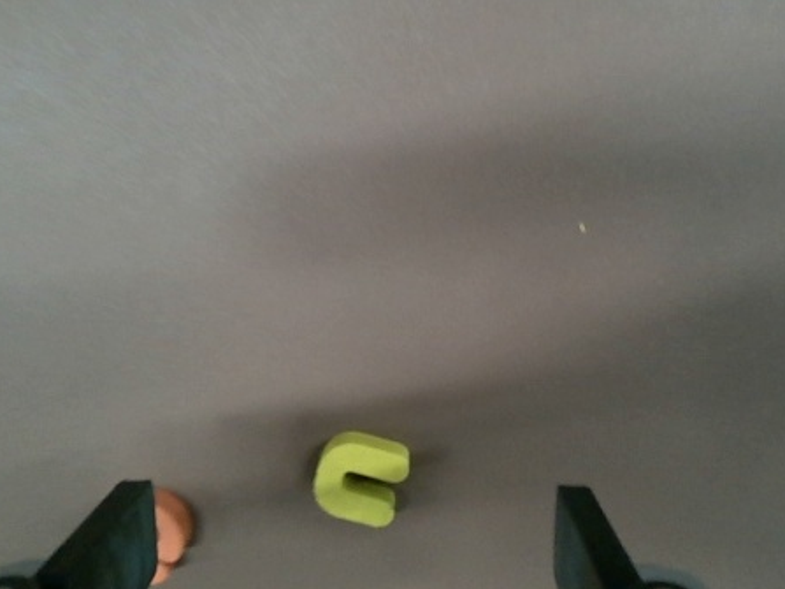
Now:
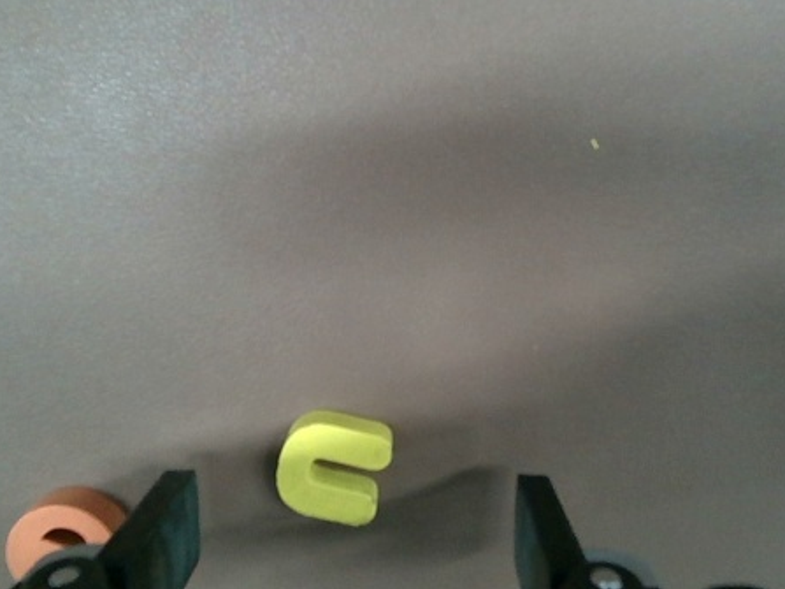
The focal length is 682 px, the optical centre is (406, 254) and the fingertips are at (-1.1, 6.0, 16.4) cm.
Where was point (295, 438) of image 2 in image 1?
[331, 454]
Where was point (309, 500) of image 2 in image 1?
[340, 504]
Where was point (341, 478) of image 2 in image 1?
[367, 488]
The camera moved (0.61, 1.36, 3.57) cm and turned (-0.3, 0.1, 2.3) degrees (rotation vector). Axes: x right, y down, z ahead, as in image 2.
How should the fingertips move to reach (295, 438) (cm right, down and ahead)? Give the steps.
In image 1: (331, 454)
Lens distortion: small
Without the rotation = (331, 454) rotated by (0.3, -0.1, -2.3) degrees = (338, 453)
Disparity in x = 338 − 295 = 43 px
Pixels from centre = 338 − 406 = -68 px
Depth = (focal length × move right − pixels from centre × move ahead) / disparity = (682 × 0.61 − (-68) × 3.57) / 43 = (416.02 − (-242.76)) / 43 = 658.78 / 43 = 15.3 cm
Right of the camera = (x − centre x) × depth / focal length = (295 − 406) × 15.3 / 682 = -2.5 cm
Down from the camera = (y − centre y) × depth / focal length = (438 − 254) × 15.3 / 682 = 4.1 cm
Offset = (right, down, depth) − fingertips = (-2.5, 4.1, 15.3) − (-1.1, 6.0, 16.4) = (-1.4, -1.9, -1.1) cm
If I closed now, would that point be between the fingertips? no
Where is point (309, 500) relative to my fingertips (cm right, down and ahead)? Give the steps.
In image 1: (340, 504)
Lens distortion: small
Without the rotation = (340, 504) rotated by (0.3, -0.1, -2.3) degrees = (349, 502)
Disparity in x = 349 − 309 = 40 px
Pixels from centre = 349 − 406 = -57 px
Depth = (focal length × move right − pixels from centre × move ahead) / disparity = (682 × 0.61 − (-57) × 3.57) / 40 = (416.02 − (-203.49)) / 40 = 619.51 / 40 = 15.5 cm
Right of the camera = (x − centre x) × depth / focal length = (309 − 406) × 15.5 / 682 = -2.2 cm
Down from the camera = (y − centre y) × depth / focal length = (500 − 254) × 15.5 / 682 = 5.6 cm
Offset = (right, down, depth) − fingertips = (-2.2, 5.6, 15.5) − (-1.1, 6.0, 16.4) = (-1.1, -0.4, -0.9) cm
If I closed now, would that point be between the fingertips? yes
